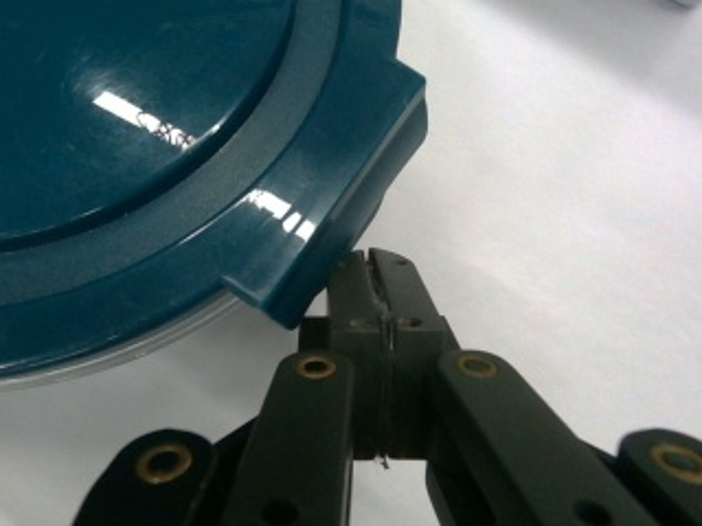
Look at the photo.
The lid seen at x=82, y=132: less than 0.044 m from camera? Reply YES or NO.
NO
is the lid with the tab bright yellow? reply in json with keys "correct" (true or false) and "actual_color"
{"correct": false, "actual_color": "dark teal blue"}
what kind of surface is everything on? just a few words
a plain, whitish surface
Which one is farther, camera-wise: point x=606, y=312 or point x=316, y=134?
point x=606, y=312
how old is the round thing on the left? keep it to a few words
can't tell from the photo
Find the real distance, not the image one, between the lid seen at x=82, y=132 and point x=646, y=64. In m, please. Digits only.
0.19
